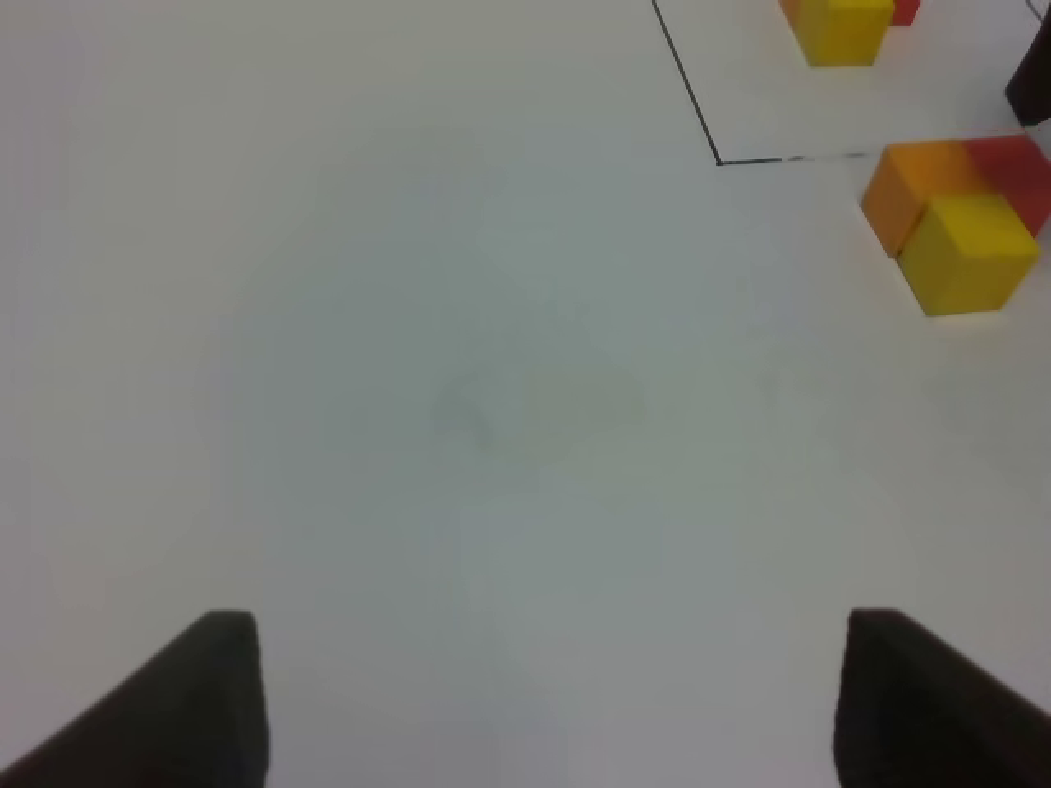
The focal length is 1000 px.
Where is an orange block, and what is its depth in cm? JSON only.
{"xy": [917, 171], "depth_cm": 48.8}
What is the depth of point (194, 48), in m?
0.584
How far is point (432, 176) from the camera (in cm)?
52.8
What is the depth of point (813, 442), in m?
0.435
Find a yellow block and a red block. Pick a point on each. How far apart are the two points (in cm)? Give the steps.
Yellow block: pixel (969, 253), depth ≈ 45.4 cm
Red block: pixel (1015, 168), depth ≈ 48.7 cm
Offset in the image plane ≈ 5.9 cm
Depth offset = 48.7 − 45.4 = 3.3 cm
Straight-line distance = √(offset in the image plane² + depth offset²) = √(5.9² + 3.3²) = 6.8 cm
